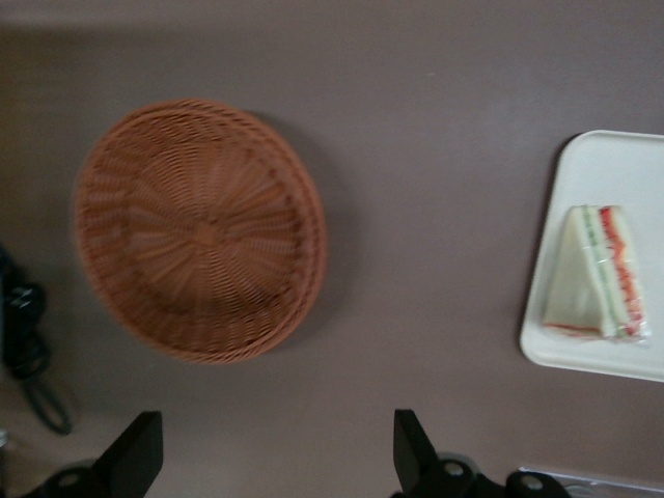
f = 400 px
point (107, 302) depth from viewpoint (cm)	47
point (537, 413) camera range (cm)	49
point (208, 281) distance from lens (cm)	49
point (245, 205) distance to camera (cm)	46
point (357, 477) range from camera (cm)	54
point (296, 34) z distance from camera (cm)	43
